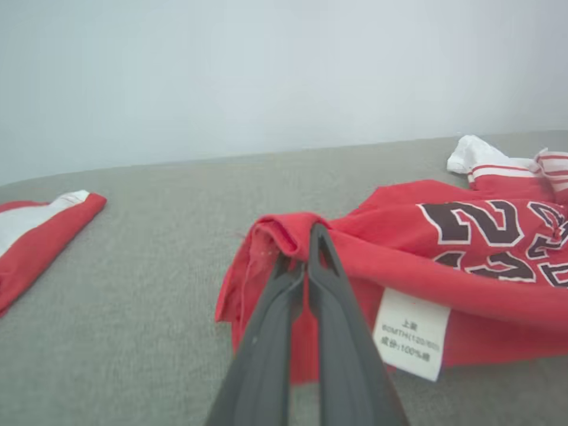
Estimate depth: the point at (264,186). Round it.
30 centimetres
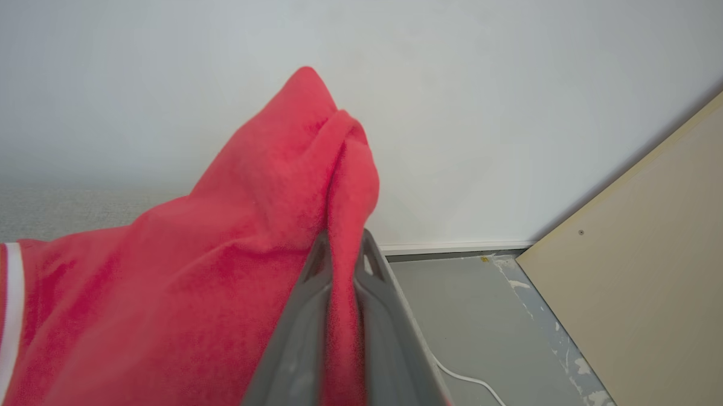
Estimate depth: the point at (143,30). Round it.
25 centimetres
